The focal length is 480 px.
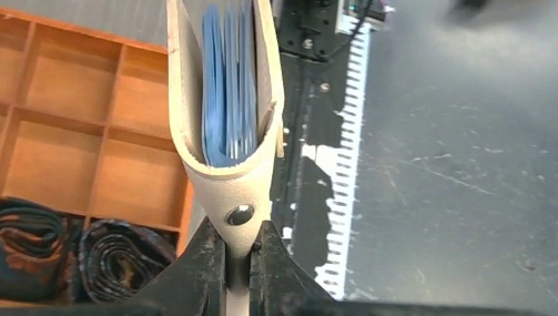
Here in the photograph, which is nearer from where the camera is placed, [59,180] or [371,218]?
[59,180]

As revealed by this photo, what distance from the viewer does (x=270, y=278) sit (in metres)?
0.093

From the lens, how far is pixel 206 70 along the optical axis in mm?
114

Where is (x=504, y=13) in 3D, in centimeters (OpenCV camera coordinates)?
(31.3, -20.1, 69.5)

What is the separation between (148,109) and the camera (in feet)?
1.604

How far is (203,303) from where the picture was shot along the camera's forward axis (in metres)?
0.079

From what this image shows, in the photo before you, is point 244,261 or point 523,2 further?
point 523,2

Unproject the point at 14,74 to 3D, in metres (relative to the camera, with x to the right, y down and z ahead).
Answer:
(-0.259, -0.082, 0.451)

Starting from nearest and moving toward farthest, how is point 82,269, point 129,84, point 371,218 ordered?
point 82,269 < point 129,84 < point 371,218

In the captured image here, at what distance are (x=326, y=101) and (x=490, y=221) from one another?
0.254m

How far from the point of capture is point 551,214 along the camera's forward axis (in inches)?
25.36

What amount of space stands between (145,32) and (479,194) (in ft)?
1.454

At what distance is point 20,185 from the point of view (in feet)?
1.416

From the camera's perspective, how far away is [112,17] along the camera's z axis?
0.502 meters

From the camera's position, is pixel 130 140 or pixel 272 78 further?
pixel 130 140

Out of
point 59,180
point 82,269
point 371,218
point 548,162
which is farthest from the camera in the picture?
point 548,162

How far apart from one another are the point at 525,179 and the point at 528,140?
0.054m

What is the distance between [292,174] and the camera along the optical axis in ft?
1.748

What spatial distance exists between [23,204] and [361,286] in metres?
0.351

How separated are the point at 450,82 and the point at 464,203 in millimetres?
157

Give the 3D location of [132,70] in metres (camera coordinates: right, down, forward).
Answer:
(-0.152, -0.091, 0.489)

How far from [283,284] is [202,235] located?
0.125 ft

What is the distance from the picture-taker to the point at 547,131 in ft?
2.209
